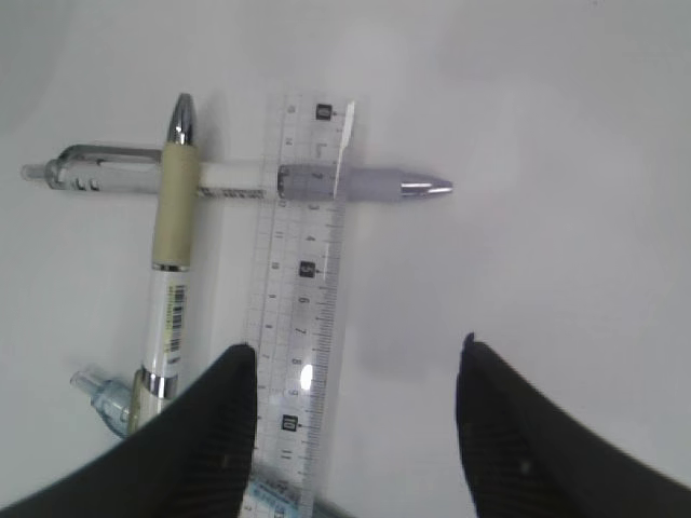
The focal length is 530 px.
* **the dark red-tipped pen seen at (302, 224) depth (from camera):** No dark red-tipped pen in view.
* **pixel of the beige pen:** (171, 249)
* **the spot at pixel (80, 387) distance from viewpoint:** 190mm.
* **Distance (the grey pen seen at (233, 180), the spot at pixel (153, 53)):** 55mm.
